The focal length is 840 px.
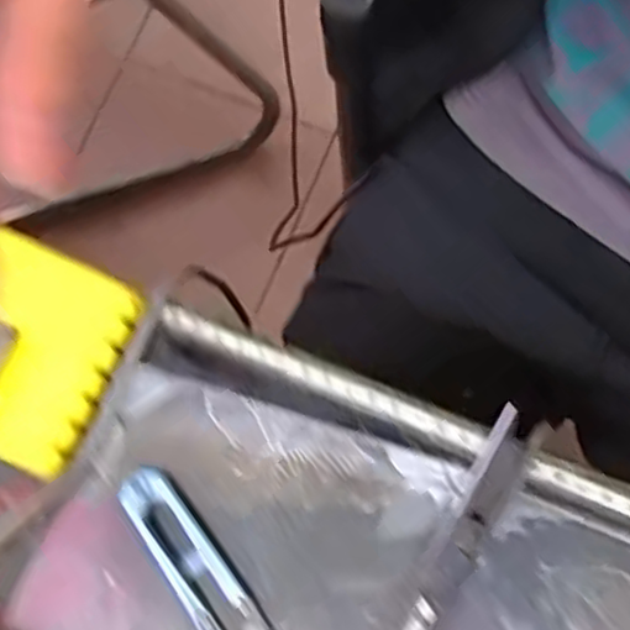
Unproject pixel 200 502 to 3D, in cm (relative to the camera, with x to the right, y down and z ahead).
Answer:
(-4.6, 7.5, 34.7)

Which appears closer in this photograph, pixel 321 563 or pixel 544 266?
pixel 321 563

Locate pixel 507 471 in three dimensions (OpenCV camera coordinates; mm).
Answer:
(76, 61, 328)

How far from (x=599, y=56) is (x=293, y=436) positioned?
245mm

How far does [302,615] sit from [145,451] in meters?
0.091

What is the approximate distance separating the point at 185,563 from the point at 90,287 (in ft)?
0.381

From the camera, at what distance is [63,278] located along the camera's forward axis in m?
0.342

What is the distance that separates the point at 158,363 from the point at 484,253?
0.202 meters

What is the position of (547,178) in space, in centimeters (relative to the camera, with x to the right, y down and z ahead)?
(13.1, -7.7, 46.0)

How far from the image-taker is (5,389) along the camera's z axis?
13.60 inches

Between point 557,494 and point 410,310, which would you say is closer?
point 557,494

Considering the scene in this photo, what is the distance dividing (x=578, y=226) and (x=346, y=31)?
0.167 m

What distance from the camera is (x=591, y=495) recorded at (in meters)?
0.328

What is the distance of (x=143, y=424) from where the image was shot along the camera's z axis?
353 millimetres

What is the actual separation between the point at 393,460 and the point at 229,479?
0.221ft

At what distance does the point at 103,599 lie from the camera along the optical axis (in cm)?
34.3

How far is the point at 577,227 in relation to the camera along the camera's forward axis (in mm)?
462

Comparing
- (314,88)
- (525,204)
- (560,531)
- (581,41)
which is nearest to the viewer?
(560,531)

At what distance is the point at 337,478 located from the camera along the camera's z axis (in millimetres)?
339

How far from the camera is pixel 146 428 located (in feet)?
1.160

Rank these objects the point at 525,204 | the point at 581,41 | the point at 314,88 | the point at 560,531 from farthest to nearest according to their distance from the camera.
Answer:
the point at 314,88 → the point at 525,204 → the point at 581,41 → the point at 560,531

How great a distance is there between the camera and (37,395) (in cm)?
34.6

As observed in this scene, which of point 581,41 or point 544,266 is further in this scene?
point 544,266
